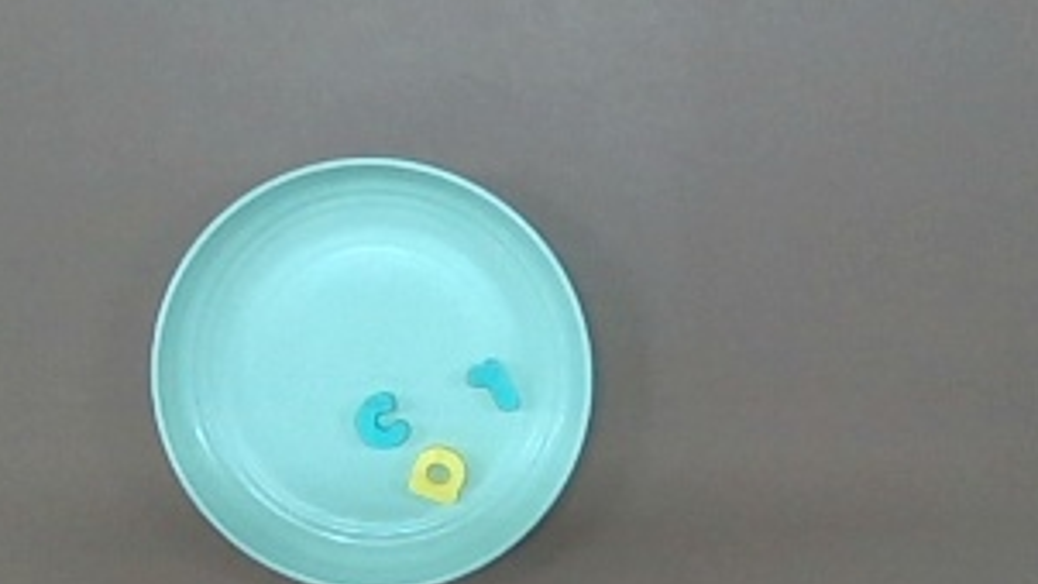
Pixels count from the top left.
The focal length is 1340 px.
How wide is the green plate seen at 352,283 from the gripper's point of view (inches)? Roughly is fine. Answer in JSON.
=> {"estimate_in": 8}
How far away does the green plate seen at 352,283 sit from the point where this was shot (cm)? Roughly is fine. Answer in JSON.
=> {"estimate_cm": 61}
